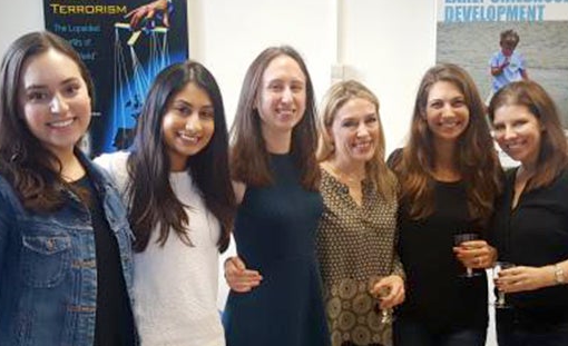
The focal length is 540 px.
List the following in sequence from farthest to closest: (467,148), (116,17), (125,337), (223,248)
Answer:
(116,17), (467,148), (223,248), (125,337)

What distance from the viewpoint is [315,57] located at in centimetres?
301

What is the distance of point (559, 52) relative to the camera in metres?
2.96

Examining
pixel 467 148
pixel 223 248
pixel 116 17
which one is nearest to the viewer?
pixel 223 248

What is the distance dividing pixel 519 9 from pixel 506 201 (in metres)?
1.59

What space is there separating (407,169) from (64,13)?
6.85 feet

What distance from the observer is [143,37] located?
9.64ft

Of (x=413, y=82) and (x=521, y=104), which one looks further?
(x=413, y=82)

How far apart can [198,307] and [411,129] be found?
985 millimetres

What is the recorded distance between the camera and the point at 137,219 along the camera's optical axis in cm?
139

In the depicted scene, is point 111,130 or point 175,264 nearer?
point 175,264

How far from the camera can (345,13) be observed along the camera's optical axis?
2.99m

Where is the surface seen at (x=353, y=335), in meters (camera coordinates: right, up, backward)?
(0.23, -0.54, -1.78)

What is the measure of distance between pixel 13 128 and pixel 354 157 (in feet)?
3.47

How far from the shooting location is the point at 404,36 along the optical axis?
301 centimetres

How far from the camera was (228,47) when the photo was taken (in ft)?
9.87

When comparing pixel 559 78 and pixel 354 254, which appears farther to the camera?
pixel 559 78

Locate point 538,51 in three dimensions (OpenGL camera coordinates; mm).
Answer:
(1383, 659, -2957)

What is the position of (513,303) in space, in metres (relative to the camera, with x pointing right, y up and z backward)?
(0.74, -0.42, -1.74)

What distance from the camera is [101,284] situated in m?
1.24

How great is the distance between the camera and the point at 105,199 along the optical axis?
129 cm

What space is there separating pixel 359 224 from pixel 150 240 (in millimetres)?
692

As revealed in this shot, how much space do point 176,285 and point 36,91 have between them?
0.58 meters
